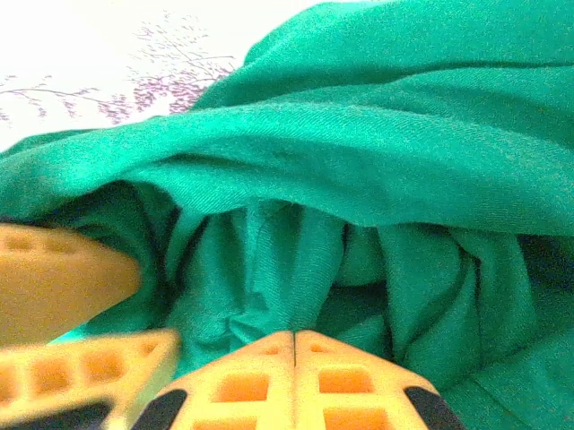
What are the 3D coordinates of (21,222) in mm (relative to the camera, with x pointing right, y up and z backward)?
(-94, -3, -121)

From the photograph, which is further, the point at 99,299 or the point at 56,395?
the point at 99,299

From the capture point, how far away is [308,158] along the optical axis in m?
0.104

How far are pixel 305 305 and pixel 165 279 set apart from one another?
6.3 centimetres

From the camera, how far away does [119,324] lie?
0.134m

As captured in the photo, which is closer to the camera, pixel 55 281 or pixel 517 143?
pixel 517 143

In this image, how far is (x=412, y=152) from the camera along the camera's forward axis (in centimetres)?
9.2

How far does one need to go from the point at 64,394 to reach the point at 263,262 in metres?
0.059

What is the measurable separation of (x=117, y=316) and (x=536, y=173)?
0.481 feet

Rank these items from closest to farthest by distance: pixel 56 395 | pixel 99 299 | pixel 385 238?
pixel 56 395
pixel 385 238
pixel 99 299

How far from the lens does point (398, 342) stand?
10.1cm

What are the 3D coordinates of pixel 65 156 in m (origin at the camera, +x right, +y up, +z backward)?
(-0.074, 0.019, -0.114)

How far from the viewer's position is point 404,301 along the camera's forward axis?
0.101 m

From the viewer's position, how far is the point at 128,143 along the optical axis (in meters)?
0.106

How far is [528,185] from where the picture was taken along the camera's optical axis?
0.090m

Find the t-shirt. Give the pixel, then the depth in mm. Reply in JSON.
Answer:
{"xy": [359, 170], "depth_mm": 102}

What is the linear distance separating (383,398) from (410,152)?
0.197 ft

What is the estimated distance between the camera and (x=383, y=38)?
0.123m
